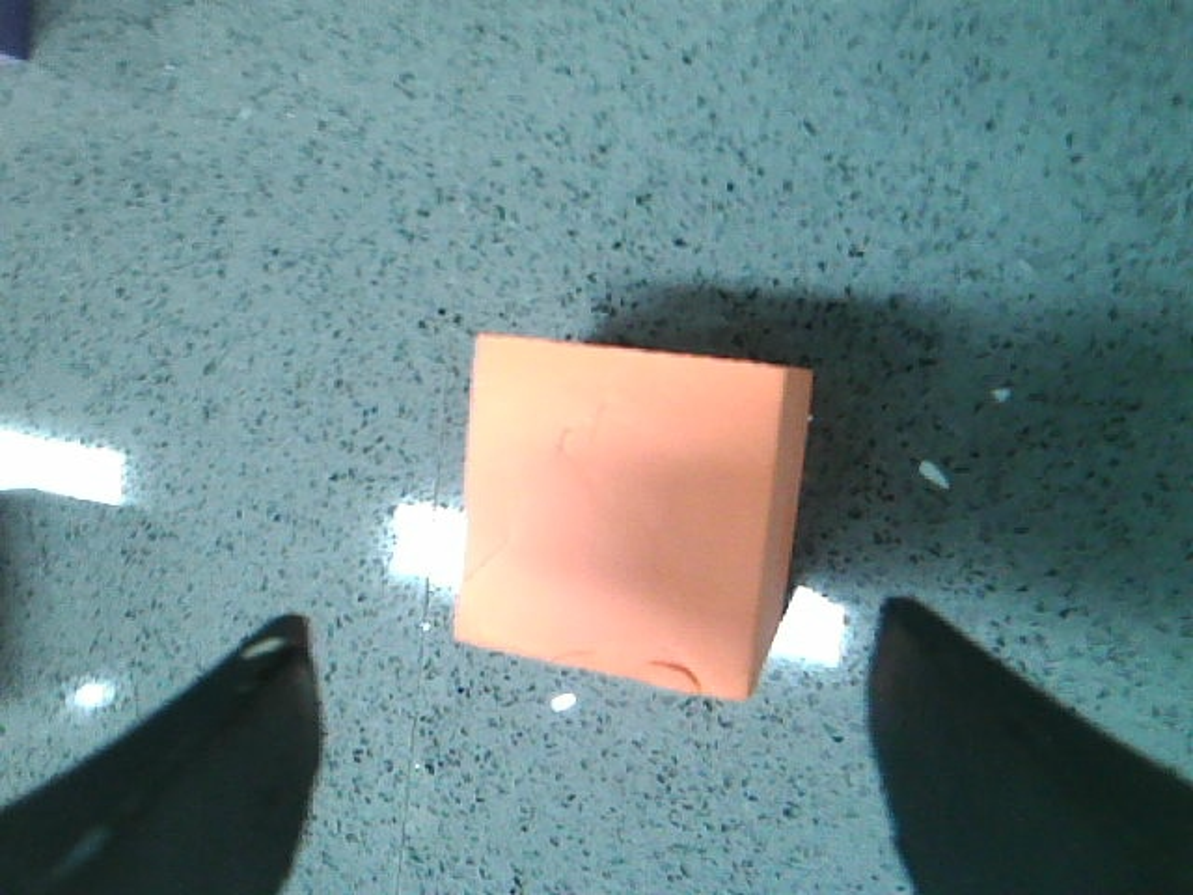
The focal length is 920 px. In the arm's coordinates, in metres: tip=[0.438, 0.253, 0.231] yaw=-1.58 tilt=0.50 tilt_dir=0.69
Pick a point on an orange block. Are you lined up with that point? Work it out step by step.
Orange block: pixel (630, 476)
Going straight down, the gripper lands at: (705, 607)
Error right in the picture ≈ -0.013 m
Error up in the picture ≈ 0.023 m
Picture right, in the arm's axes = (cos(yaw), sin(yaw)) = (cos(-1.58), sin(-1.58)) = (-0.009, -1.000)
Picture up, in the arm's axes = (-sin(yaw), cos(yaw)) = (1.000, -0.009)
Move = error right × picture right + error up × picture up = -0.013 × (-0.009, -1.000) + 0.023 × (1.000, -0.009) = (0.023, 0.013) m
Goal = tip + move = (0.438, 0.253) + (0.023, 0.013) = (0.461, 0.266) m
Length of the move = √(0.023² + 0.013²) = 0.026 m
Lined up (within 0.02 m)? 0.026 ≥ 0.02, so no
